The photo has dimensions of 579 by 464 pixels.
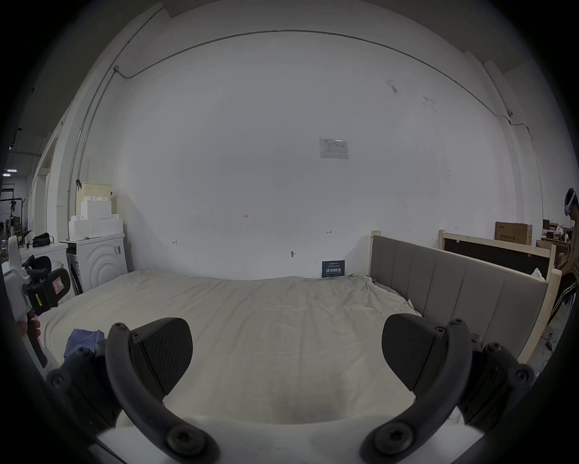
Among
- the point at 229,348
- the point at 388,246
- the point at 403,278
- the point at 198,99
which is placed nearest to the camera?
the point at 229,348

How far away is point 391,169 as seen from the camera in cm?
119.0

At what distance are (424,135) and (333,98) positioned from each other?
96.3 cm

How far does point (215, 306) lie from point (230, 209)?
0.710 meters

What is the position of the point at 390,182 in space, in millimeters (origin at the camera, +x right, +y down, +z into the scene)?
(816, -404, 1200)

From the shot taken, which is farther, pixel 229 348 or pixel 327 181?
pixel 327 181

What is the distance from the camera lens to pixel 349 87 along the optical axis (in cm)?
112.1

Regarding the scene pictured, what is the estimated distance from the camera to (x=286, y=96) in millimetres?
1134

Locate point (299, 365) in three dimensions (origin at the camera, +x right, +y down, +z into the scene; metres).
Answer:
(0.030, 0.407, 0.421)

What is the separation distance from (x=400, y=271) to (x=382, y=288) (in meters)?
0.154

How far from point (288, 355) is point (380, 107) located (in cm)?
185.9

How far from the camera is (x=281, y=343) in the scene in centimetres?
52.5

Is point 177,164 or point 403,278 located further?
point 177,164

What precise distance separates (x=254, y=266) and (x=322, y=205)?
2.191ft

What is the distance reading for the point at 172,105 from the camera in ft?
3.655

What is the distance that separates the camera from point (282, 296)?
2.999 feet

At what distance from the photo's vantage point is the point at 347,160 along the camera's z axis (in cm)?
118.8

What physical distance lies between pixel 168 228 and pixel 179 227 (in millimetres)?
124

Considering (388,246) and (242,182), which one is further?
(242,182)

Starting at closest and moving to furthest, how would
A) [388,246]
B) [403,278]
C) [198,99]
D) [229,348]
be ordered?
[229,348] → [403,278] → [388,246] → [198,99]

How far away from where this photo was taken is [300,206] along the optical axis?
47.87 inches

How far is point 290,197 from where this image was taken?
3.970 feet

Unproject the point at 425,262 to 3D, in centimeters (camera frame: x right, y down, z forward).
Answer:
(57.5, 12.6, 56.7)
